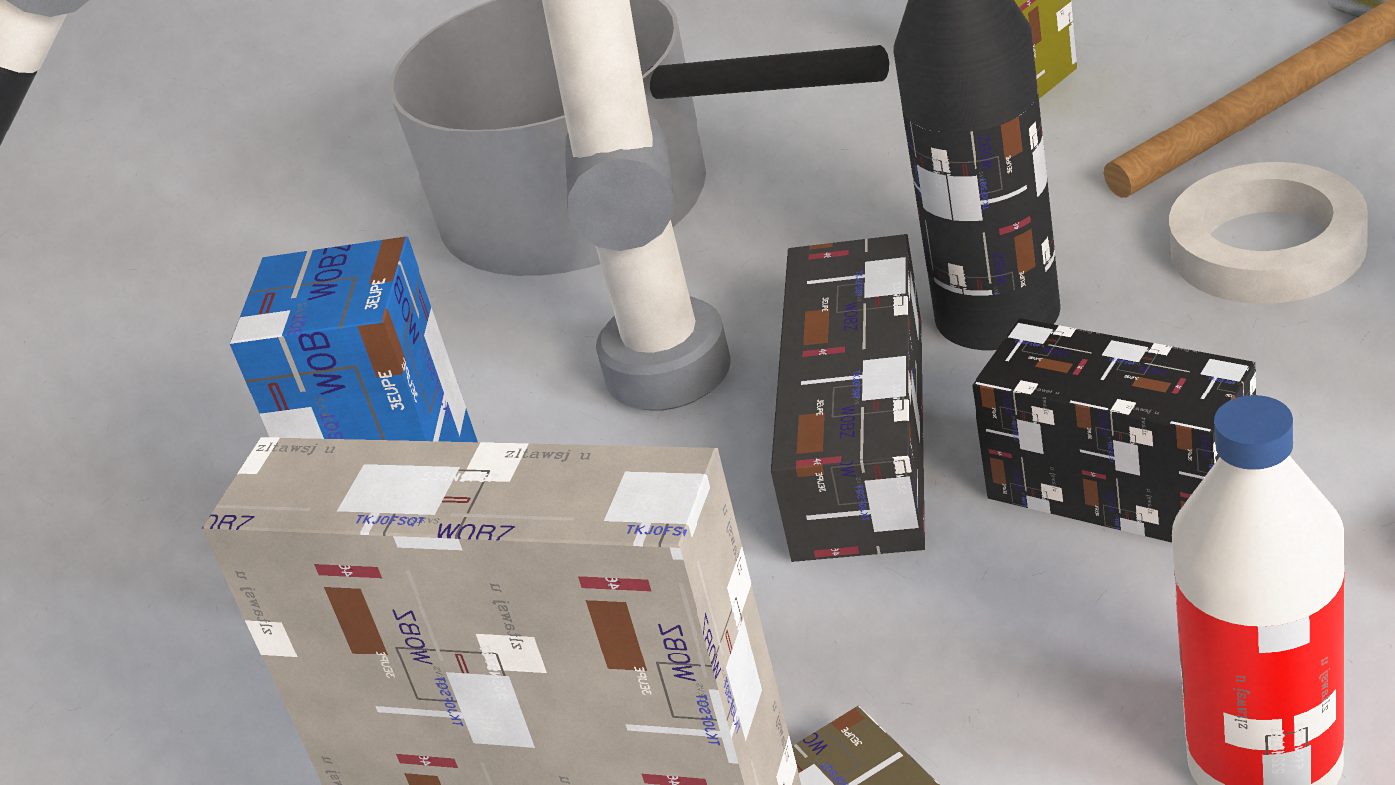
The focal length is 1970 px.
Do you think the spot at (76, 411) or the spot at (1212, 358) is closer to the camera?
the spot at (1212, 358)
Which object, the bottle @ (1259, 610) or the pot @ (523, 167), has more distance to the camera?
the pot
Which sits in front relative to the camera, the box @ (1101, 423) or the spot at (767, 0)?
the box @ (1101, 423)
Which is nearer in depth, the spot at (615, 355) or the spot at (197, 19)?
the spot at (615, 355)
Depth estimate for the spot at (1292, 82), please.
about 1.29 m
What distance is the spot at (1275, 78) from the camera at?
about 1.29 m
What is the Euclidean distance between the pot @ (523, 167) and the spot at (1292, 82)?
about 0.51 m
